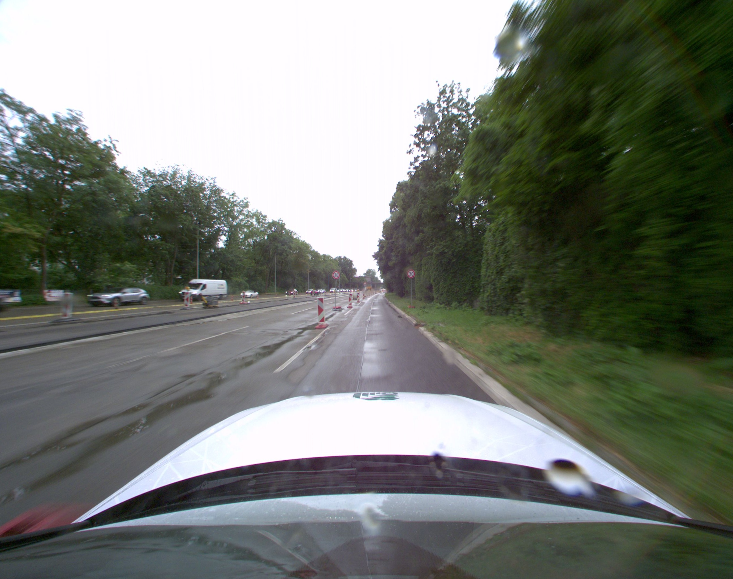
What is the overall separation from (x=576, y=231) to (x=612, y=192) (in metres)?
3.09

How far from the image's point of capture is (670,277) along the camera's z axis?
4982 mm

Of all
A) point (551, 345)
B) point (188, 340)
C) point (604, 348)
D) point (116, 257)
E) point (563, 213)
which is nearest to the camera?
point (604, 348)

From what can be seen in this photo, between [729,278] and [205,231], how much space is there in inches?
1852

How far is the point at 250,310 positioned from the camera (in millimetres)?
20176

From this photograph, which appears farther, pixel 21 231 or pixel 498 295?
pixel 21 231

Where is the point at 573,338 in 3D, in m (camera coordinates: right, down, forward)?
(4.63, 1.14, 6.28)

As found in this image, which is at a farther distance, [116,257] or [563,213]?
[116,257]

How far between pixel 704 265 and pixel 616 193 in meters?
1.79

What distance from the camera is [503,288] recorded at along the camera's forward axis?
11167 millimetres

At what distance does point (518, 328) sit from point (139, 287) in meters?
34.2

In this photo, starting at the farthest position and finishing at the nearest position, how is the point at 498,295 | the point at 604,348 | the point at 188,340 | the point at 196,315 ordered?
the point at 196,315, the point at 498,295, the point at 188,340, the point at 604,348

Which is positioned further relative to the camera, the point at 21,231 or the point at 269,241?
the point at 269,241

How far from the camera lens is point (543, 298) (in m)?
7.33

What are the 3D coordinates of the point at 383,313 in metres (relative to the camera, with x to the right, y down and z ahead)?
(0.79, 1.64, 17.82)

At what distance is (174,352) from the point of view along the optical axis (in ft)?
22.2

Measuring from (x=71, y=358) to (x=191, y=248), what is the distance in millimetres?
37274

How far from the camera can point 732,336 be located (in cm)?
406

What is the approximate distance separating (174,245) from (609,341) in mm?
40841

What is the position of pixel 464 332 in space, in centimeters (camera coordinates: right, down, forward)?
(282, 135, 834)

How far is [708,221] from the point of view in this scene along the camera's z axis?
3.79 metres

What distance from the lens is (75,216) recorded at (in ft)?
76.7

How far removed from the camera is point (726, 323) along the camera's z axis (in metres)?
3.94
